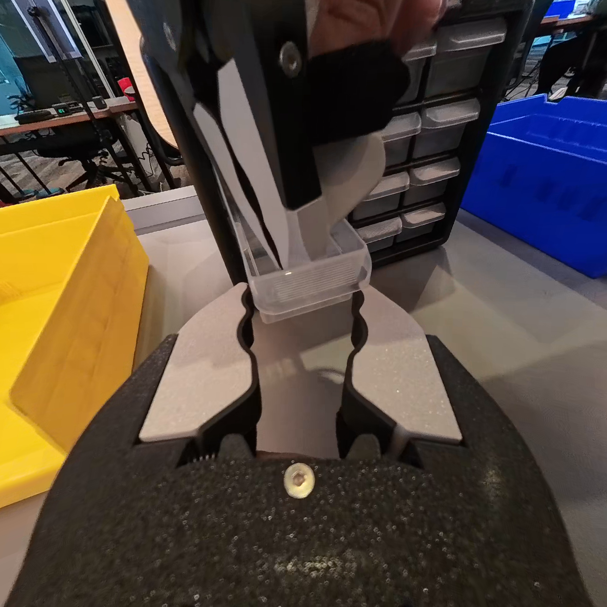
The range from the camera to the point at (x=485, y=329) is 0.237 metres.
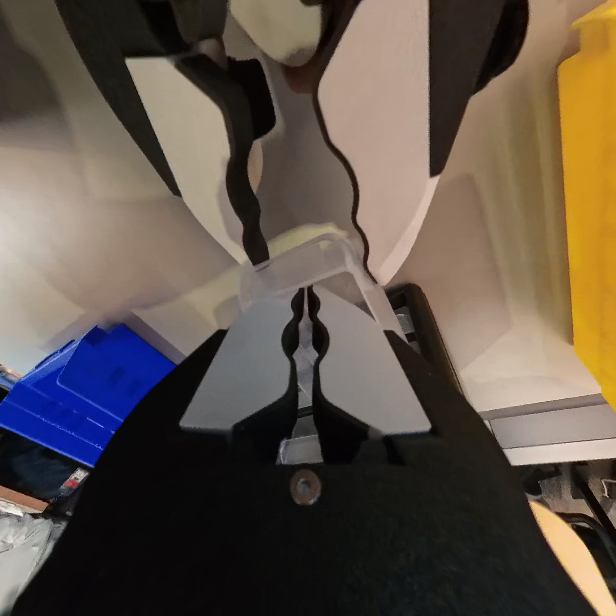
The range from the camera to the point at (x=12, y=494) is 1.099 metres.
